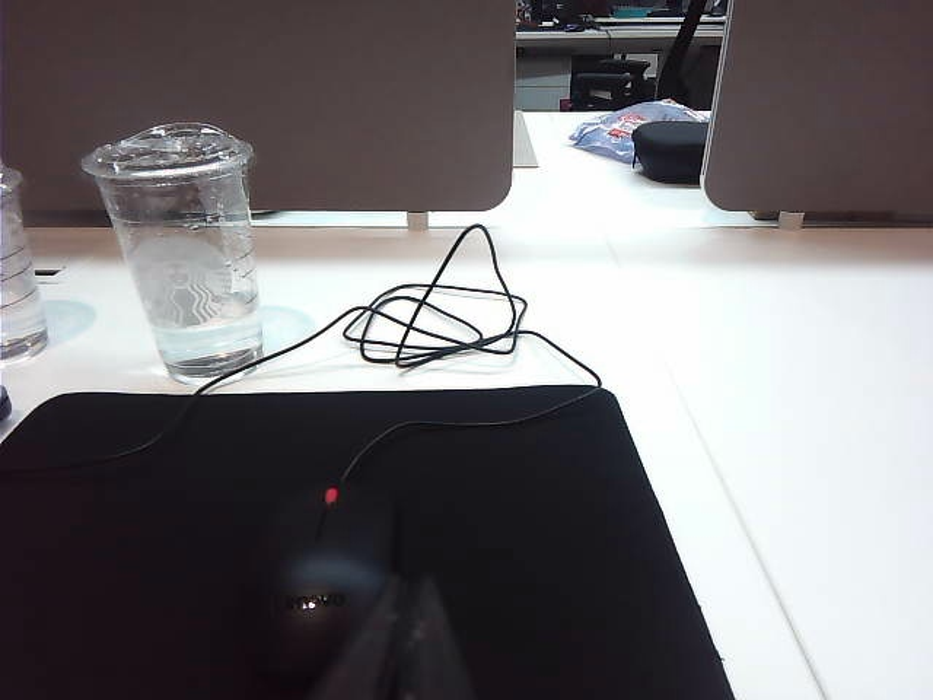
Q: The dark mouse at 325,568 and the cup at 172,181, which one is more close to the robot fingers? Reply in plain English.
A: That would be the dark mouse.
